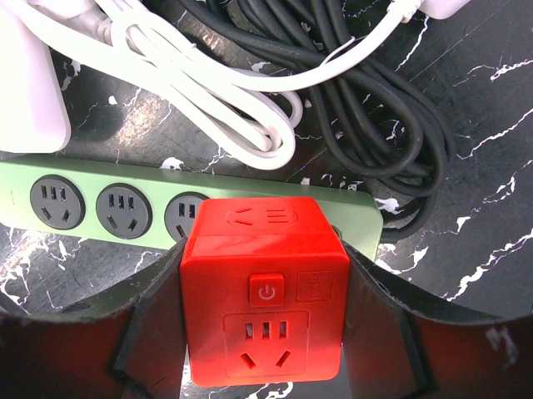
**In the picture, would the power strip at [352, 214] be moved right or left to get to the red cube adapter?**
Left.

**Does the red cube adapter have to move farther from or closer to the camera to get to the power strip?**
Farther.

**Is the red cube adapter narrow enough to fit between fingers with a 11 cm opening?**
Yes.

